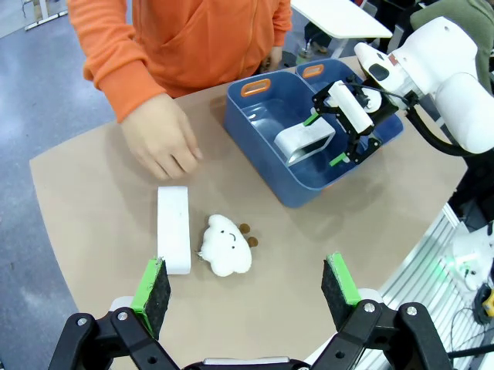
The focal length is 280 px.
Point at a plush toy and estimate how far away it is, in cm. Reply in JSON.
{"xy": [226, 247], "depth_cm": 43.6}
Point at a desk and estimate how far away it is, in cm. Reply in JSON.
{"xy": [93, 200], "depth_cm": 46.0}
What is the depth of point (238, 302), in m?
0.439
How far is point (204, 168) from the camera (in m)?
0.543
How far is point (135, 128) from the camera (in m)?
0.374
